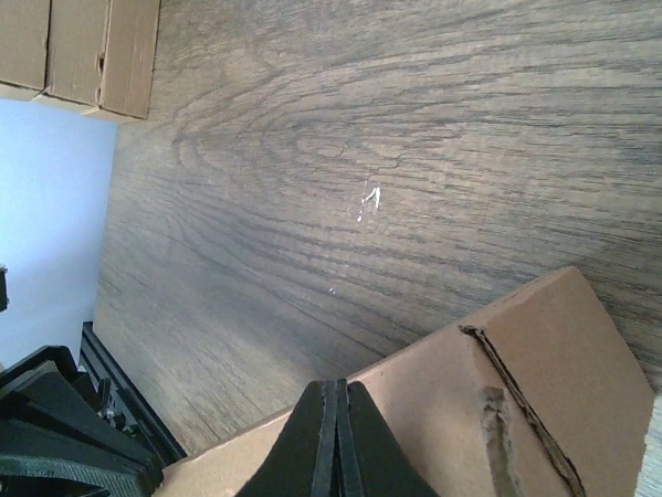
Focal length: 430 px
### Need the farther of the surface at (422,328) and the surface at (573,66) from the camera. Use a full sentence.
Between the surface at (422,328) and the surface at (573,66), the greater distance from the camera belongs to the surface at (422,328).

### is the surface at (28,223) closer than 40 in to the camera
Yes.

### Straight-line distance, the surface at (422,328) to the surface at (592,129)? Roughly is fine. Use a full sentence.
The straight-line distance between the surface at (422,328) and the surface at (592,129) is 4 in.

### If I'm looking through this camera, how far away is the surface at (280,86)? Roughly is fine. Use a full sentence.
The range from the camera to the surface at (280,86) is 12 in.

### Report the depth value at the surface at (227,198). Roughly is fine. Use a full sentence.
The distance between the lens and the surface at (227,198) is 14 in.

